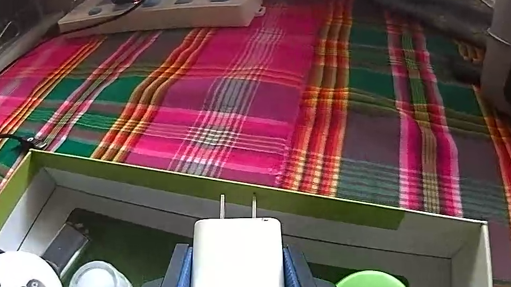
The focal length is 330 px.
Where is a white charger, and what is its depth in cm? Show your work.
Position in the image: (237, 255)
Endpoints: (192, 263), (282, 263)
Size in the image = 282 - 192 = 90 px
Real size: about 3.2 cm
Distance from the camera = focal length * real size / size in the image = 330 * 3.2 / 90 = 11.7 cm
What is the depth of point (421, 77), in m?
0.226
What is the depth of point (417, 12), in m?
0.281
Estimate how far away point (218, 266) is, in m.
0.110
